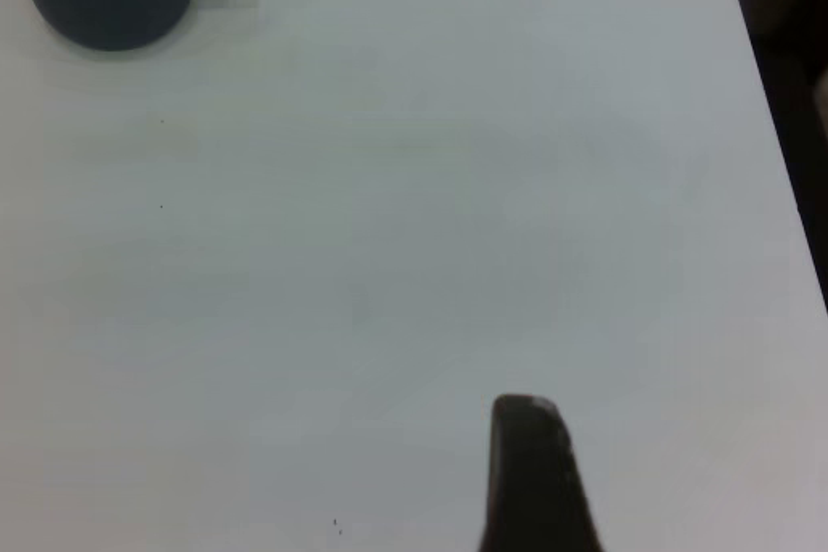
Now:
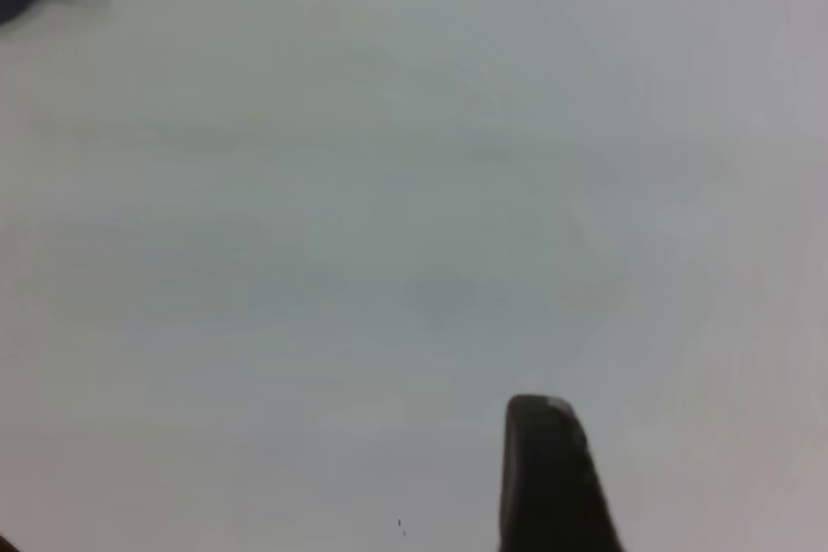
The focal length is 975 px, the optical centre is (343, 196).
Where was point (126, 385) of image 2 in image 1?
[46, 407]
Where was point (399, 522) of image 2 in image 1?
[333, 523]
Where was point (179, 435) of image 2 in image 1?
[104, 454]
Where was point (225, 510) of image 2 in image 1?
[156, 527]
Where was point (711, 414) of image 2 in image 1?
[633, 390]
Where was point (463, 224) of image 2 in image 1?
[382, 219]
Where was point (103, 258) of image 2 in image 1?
[16, 278]
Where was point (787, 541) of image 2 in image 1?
[713, 510]
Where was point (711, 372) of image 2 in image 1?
[631, 349]
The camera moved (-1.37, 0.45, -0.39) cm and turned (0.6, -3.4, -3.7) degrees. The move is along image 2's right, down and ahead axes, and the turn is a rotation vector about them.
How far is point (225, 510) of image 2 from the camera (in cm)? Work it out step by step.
Match in image 1: (156, 527)
Lens distortion: small
With the camera's turn undone = (156, 527) rotated by (-0.6, 3.4, 3.7) degrees = (194, 524)
Shift in x = 194 - 225 = -31 px
Pixels from centre = 194 - 343 = -149 px
Depth = (focal length * move right - pixels from centre * move ahead) / shift = (975 * (-1.37) - (-149) * (-0.39)) / (-31) = (-1335.75 - 58.11) / (-31) = -1393.86 / (-31) = 45.0 cm
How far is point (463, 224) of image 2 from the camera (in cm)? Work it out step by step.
Match in image 1: (382, 219)
Lens distortion: small
With the camera's turn undone = (382, 219) rotated by (-0.6, 3.4, 3.7) degrees = (438, 234)
Shift in x = 438 - 463 = -25 px
Pixels from centre = 438 - 343 = 95 px
Depth = (focal length * move right - pixels from centre * move ahead) / shift = (975 * (-1.37) - 95 * (-0.39)) / (-25) = (-1335.75 - (-37.05)) / (-25) = -1298.7 / (-25) = 51.9 cm
